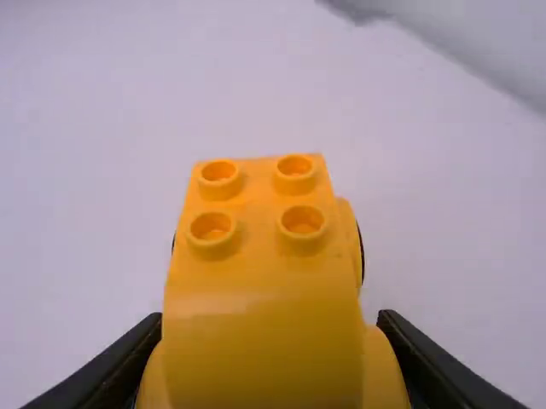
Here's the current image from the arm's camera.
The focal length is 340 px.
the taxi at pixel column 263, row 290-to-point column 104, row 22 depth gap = 238 mm
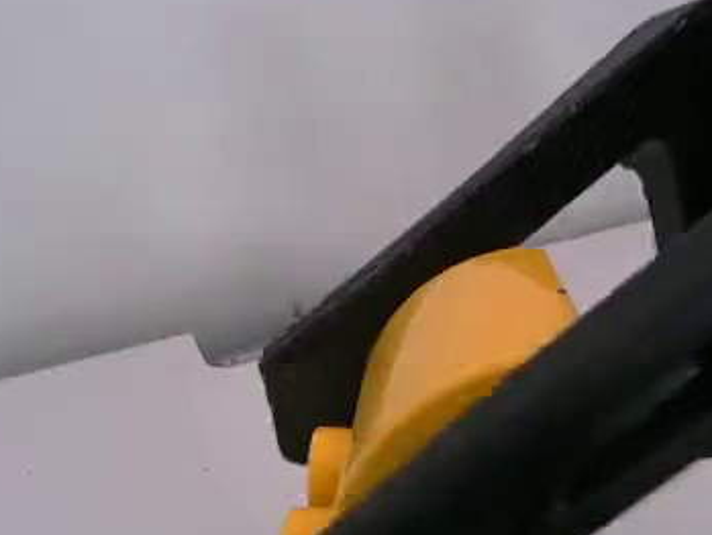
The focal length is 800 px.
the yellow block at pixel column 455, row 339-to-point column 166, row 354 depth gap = 336 mm
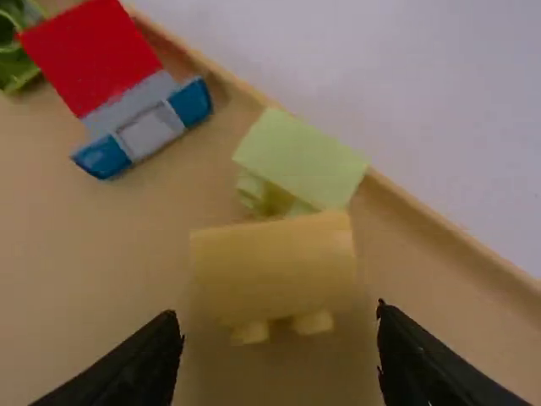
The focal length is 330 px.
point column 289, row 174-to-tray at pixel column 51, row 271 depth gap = 23 mm
